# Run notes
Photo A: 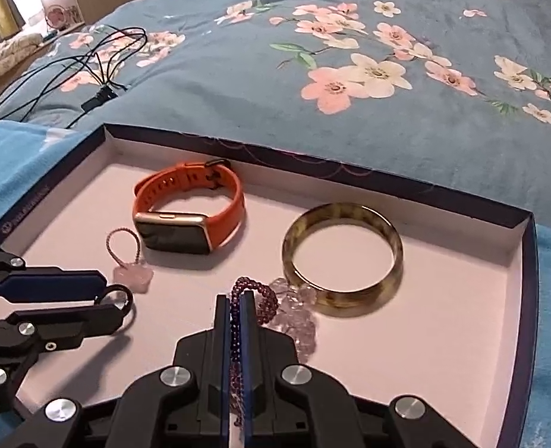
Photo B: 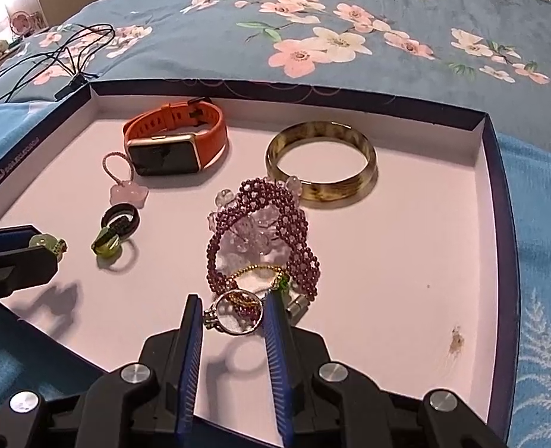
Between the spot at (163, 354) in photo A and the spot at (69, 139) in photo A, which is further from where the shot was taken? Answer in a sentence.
The spot at (69, 139) in photo A is further.

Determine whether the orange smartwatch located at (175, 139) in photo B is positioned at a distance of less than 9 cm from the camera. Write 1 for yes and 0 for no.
0

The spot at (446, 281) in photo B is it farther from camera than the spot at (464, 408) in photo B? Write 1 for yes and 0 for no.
1

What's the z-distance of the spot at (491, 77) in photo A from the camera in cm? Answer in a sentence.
Its depth is about 49.7 cm.

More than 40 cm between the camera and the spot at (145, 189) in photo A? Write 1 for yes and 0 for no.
0

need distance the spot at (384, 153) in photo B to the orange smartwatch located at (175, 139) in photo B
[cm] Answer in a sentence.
I get 12.1 cm.

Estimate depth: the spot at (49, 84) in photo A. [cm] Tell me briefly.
Estimated at 66.9 cm.

